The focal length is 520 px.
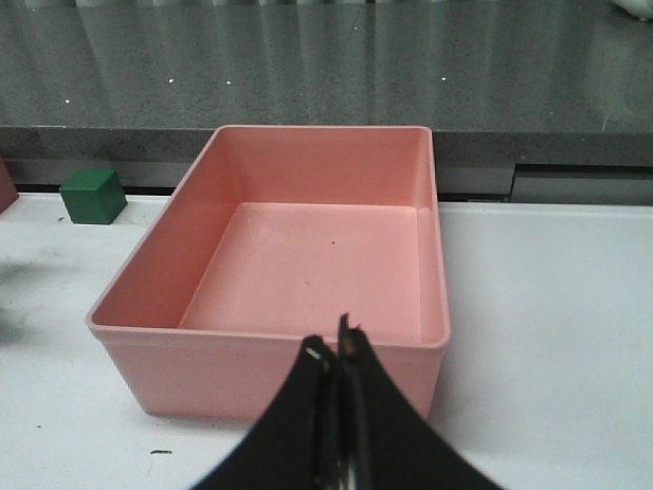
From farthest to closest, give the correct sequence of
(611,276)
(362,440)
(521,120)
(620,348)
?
1. (521,120)
2. (611,276)
3. (620,348)
4. (362,440)

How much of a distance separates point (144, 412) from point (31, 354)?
0.138m

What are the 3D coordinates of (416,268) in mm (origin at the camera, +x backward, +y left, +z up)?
(-537, -93, -24)

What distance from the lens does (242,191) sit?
2.092 ft

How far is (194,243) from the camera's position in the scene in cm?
51.8

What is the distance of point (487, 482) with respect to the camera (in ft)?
0.211

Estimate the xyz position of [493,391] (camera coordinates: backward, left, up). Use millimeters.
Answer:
(-421, -133, -116)

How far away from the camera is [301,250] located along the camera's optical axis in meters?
0.569

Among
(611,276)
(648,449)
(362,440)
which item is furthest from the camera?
(611,276)

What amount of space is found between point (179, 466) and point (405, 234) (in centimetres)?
32.7

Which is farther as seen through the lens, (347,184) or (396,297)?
(347,184)

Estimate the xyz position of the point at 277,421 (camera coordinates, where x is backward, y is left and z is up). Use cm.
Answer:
(-8.0, 0.7, -2.7)

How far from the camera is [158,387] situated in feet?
1.278

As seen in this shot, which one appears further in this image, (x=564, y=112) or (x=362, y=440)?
(x=564, y=112)

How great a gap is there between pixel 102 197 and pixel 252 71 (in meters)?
0.289

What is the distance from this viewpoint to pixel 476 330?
18.55 inches

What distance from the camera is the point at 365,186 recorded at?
2.023 ft

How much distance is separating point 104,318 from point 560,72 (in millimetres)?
653

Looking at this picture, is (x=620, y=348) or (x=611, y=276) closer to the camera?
(x=620, y=348)

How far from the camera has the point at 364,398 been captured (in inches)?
3.37

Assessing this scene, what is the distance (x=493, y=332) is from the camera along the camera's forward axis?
469 mm

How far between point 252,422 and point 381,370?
0.338 m

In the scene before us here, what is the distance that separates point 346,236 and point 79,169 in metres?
0.340
